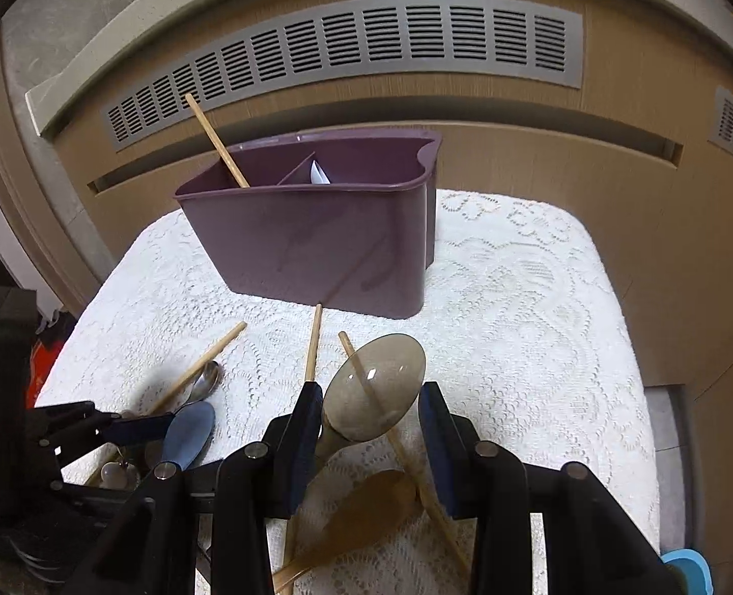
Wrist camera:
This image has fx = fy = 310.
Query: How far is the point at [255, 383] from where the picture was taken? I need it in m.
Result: 0.198
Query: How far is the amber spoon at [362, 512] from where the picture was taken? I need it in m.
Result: 0.133
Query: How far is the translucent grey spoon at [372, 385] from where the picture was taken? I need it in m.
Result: 0.130
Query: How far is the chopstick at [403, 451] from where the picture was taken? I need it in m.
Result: 0.156
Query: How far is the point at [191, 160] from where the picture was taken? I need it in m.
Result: 0.335
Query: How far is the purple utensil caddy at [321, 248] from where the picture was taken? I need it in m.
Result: 0.189
